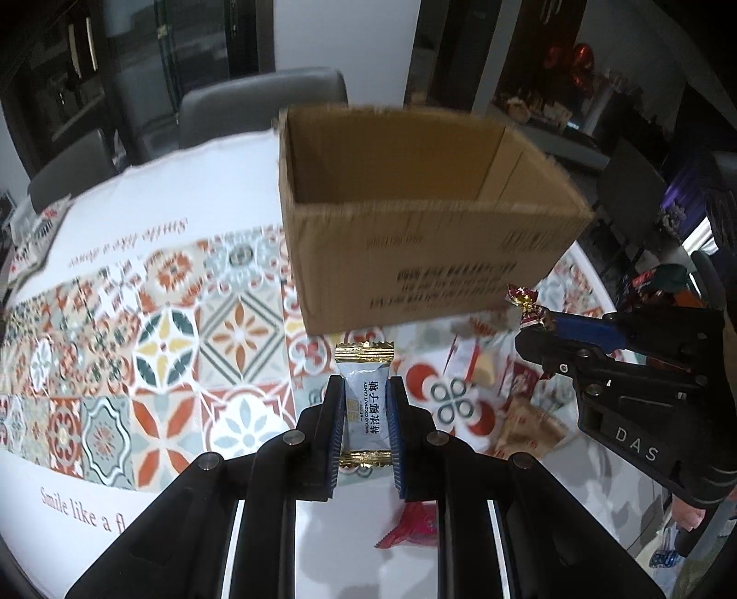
**So how far away from us is pixel 381,95 in this picture? [mm]**
~1035mm

**How much extra depth does pixel 267,81 have over pixel 301,392? [mm]**
~177mm

**From the camera, how far is pixel 492,289? [mm]**
~236mm

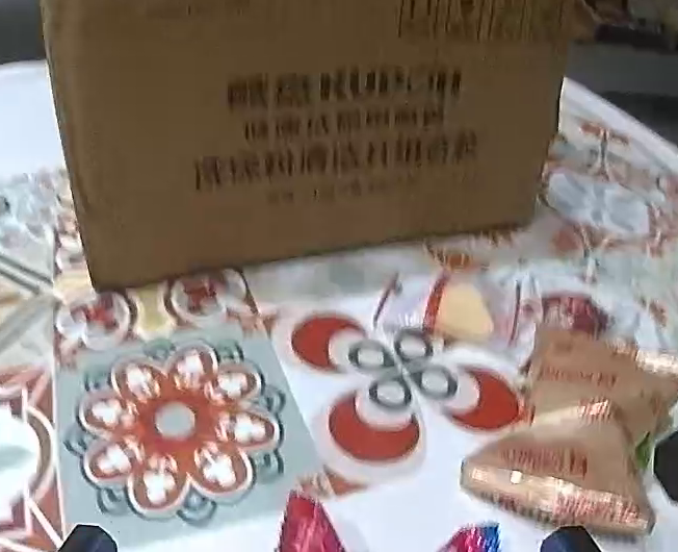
**So how far away from us is pixel 187,41 in this picture? [mm]**
~226mm

**How much extra depth does pixel 228,309 have over pixel 497,449? [mm]**
~83mm

**From the camera, how far is pixel 519,96? [mm]**
~288mm

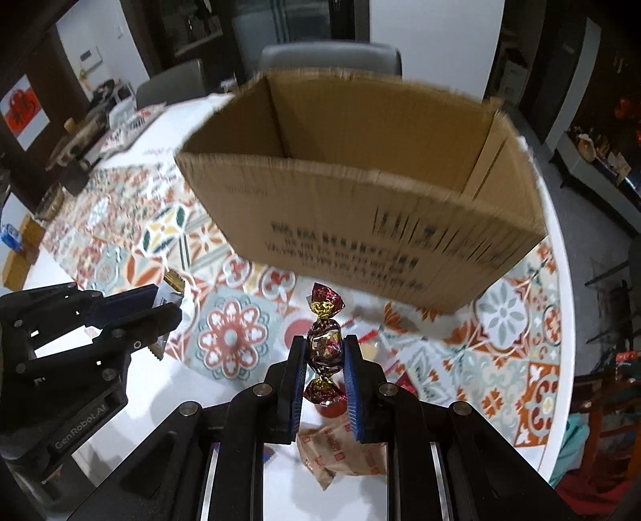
**So how far away from us is pixel 471,241 in this picture? [mm]**
~112mm

**How much extra depth does pixel 309,220 have over pixel 162,324? [mm]**
~34mm

**From the camera, how far is pixel 502,372? [mm]**
~191mm

